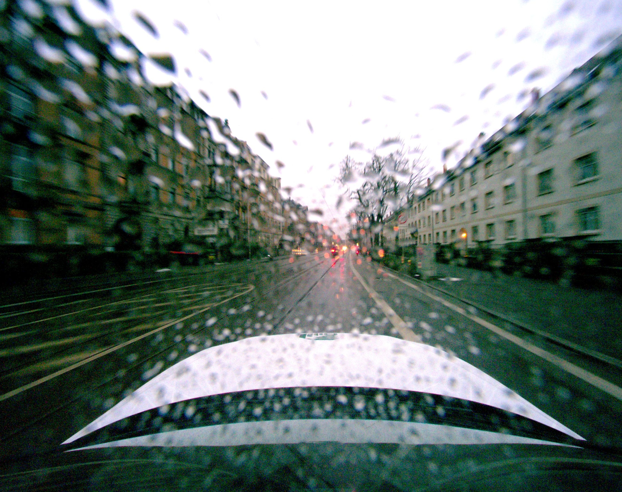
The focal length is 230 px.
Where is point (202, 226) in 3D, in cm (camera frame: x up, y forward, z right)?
(174, 2279, -1109)

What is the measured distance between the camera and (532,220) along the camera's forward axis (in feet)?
56.7

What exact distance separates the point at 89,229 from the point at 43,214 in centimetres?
268

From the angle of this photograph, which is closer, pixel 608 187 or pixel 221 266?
pixel 608 187

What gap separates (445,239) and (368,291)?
3072cm

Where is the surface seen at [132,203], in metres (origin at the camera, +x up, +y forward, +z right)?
(3.30, 18.98, -14.92)

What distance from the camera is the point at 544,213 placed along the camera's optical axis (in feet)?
53.0

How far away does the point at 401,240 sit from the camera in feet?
204

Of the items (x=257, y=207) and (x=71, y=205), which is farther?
(x=257, y=207)

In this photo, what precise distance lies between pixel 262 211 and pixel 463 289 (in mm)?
46410

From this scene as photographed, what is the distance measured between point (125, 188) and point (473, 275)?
28192mm

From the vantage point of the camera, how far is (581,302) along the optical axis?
5665 millimetres

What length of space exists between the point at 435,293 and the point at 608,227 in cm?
1268

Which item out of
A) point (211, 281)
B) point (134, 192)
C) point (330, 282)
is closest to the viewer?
point (330, 282)

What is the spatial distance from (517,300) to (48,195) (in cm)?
2267

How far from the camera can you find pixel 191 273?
15204 millimetres

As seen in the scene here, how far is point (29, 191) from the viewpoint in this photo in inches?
548

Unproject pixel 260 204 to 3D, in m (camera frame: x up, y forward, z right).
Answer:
(8.51, 49.79, -11.77)

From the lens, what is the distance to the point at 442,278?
10.3 meters

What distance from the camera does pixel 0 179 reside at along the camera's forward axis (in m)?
12.6

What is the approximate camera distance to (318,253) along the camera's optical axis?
6028 centimetres

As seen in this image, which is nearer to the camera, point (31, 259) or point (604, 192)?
point (31, 259)

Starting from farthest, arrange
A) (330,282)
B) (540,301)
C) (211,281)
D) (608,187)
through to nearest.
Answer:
(608,187)
(211,281)
(330,282)
(540,301)
